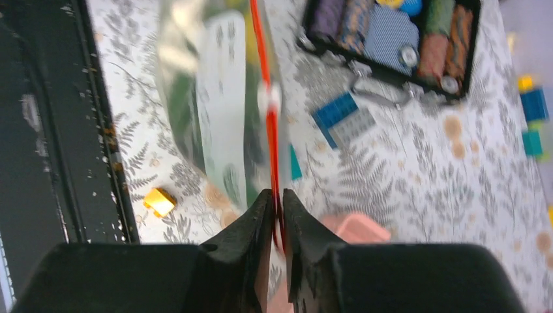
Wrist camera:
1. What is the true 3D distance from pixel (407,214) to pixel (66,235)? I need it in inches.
18.8 in.
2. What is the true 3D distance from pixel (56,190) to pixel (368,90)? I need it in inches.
17.6 in.
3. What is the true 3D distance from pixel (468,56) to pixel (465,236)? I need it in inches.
12.0 in.
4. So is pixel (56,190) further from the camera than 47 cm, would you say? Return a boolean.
False
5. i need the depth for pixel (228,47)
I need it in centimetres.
18.3 cm.
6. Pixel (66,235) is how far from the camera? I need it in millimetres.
329 mm.
